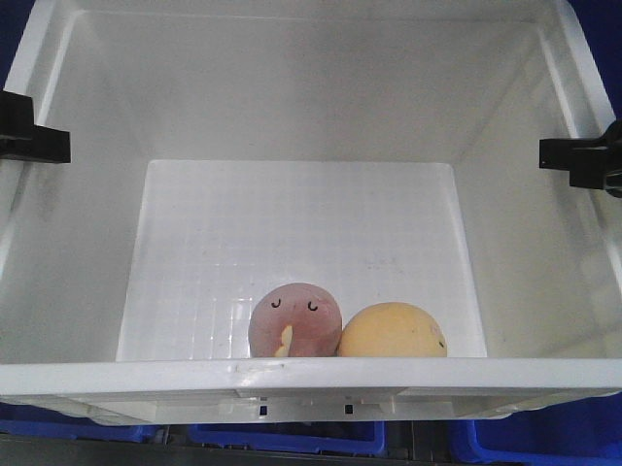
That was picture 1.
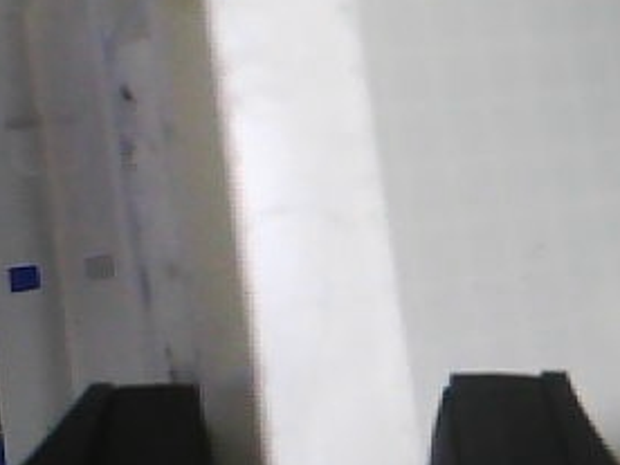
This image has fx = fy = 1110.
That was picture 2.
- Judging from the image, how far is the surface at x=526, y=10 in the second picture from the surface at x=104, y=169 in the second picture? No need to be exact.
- Somewhere around 9 inches.
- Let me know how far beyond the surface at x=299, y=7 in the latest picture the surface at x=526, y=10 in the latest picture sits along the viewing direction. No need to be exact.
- It's 10 inches deeper.
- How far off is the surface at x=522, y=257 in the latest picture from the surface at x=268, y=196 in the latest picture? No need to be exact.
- It's about 11 inches.
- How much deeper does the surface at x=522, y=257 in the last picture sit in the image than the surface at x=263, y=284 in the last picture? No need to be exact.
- Depth difference is 10 inches.
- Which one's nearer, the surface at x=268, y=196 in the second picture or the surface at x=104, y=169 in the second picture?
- The closer one is the surface at x=268, y=196 in the second picture.
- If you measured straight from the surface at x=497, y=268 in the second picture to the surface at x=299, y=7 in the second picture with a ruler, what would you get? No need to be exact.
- 10 inches
